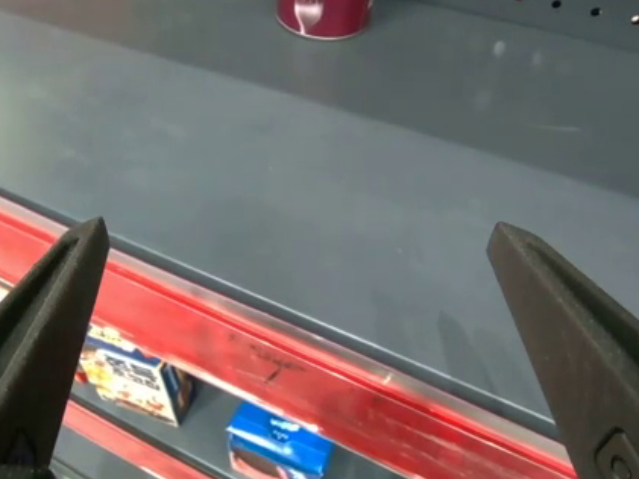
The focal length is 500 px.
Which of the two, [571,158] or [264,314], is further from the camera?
[571,158]

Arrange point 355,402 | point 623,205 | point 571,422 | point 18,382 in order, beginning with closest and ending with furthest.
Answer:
point 18,382, point 571,422, point 355,402, point 623,205

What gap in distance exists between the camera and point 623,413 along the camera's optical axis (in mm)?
81

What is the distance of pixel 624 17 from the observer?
378mm

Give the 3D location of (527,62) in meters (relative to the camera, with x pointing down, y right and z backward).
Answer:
(-0.114, 0.133, -0.335)

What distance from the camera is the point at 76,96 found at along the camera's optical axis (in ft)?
0.956

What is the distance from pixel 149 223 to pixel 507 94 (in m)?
0.225

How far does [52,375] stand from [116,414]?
0.524m

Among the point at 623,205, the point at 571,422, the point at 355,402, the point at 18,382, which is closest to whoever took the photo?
the point at 18,382

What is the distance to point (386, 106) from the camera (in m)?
0.300

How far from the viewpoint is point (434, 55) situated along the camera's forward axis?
0.336 m

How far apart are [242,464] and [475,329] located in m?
0.372

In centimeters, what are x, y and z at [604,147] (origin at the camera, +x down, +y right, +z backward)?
(-5.0, 15.5, -28.9)

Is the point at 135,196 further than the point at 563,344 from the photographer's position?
Yes

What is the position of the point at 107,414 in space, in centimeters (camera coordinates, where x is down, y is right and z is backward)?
(20.2, -24.5, -54.2)

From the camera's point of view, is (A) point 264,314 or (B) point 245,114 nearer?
(A) point 264,314

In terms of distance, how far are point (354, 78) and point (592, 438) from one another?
26.6 cm

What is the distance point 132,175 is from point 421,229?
0.493 ft

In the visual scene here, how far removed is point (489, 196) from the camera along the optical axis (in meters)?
0.261

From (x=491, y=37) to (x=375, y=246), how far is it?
7.96 inches

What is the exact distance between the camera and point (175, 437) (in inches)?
20.88

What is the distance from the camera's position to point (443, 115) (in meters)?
0.297

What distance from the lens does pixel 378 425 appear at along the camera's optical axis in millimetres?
210
